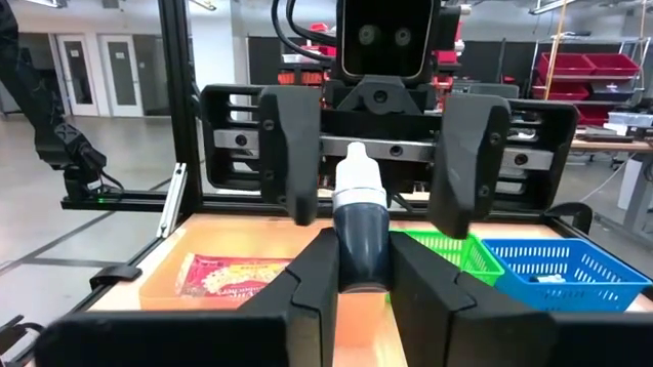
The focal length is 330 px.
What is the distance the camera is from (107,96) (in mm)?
4925

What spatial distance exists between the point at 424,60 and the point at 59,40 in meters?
6.221

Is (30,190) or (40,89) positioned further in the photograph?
(30,190)

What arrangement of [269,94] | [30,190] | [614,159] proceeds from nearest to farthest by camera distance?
[269,94] < [30,190] < [614,159]

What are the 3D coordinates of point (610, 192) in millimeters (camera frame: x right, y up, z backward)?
(2745, -85, -3146)

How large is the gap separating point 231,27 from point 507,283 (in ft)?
16.930

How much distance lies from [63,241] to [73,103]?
11.921ft

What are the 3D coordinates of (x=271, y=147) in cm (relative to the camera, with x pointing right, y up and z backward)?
(-2.6, 1.7, -15.7)

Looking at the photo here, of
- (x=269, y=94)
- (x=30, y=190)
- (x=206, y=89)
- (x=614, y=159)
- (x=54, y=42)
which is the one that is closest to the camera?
(x=269, y=94)

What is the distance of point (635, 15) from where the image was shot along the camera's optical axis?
4.110m

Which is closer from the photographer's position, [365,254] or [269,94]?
[365,254]

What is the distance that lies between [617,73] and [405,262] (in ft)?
15.673

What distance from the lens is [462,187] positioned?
0.326 feet

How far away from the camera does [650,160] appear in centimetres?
225.8

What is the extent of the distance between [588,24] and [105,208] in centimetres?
561.8

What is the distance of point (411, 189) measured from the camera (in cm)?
18.3

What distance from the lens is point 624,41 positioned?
3.909 metres

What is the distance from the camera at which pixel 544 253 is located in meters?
0.474

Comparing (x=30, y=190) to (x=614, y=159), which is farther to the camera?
(x=614, y=159)

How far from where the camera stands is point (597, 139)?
212.3 centimetres

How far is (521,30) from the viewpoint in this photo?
14.334 ft

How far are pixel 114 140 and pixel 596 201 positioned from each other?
18.146 ft

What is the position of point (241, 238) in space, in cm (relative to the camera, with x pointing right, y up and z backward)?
(-13.0, -8.4, -50.4)
